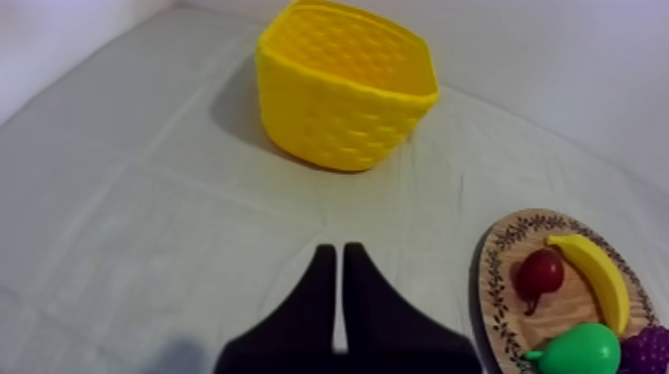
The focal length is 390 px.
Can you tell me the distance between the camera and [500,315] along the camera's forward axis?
1.070ft

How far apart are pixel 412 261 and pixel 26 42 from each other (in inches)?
20.95

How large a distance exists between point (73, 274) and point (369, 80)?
18.38 inches

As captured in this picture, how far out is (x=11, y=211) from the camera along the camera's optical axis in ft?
0.904

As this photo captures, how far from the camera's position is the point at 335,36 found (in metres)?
0.519

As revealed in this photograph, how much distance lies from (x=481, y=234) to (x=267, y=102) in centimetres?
28.1

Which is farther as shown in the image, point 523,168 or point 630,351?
point 523,168

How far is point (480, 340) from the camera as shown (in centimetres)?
31.4

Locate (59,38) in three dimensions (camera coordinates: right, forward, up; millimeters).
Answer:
(-380, 400, 210)

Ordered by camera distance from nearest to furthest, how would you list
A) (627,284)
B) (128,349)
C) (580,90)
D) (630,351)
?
1. (128,349)
2. (630,351)
3. (627,284)
4. (580,90)

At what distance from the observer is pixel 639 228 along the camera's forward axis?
533 mm

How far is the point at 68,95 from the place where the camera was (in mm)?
411

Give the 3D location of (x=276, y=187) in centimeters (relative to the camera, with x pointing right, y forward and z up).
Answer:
(-5.9, 39.5, 0.2)

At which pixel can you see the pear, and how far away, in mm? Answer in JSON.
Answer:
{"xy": [585, 351], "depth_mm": 263}

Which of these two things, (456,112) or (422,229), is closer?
(422,229)

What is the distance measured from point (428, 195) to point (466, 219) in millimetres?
54

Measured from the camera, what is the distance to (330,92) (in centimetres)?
34.3

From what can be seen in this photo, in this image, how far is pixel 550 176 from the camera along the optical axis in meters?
0.567
